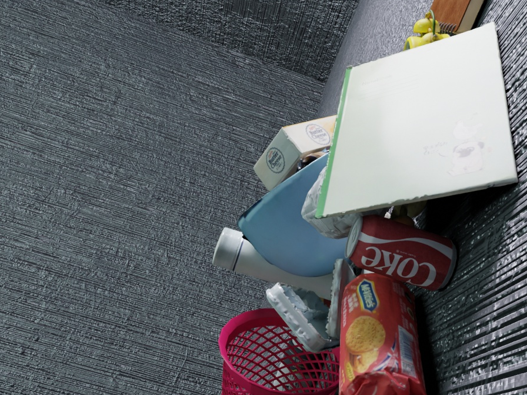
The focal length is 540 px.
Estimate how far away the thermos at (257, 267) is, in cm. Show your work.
Edges: (215, 245), (335, 282)
Real size across the view ≈ 20.8 cm
Apparent size = √((335 − 215)² + (282 − 245)²) = 126 px
Depth = focal length × real size ÷ apparent size = 540 × 20.8 ÷ 126 = 89.1 cm
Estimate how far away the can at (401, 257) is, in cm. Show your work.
Edges: (349, 235), (454, 269)
Real size across the view ≈ 10.6 cm
Apparent size = √((454 − 349)² + (269 − 235)²) = 110 px
Depth = focal length × real size ÷ apparent size = 540 × 10.6 ÷ 110 = 52.0 cm
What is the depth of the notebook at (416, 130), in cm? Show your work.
Edges: (315, 209), (517, 173)
Real size across the view ≈ 20.8 cm
Apparent size = √((517 − 315)² + (209 − 173)²) = 205 px
Depth = focal length × real size ÷ apparent size = 540 × 20.8 ÷ 205 = 54.8 cm
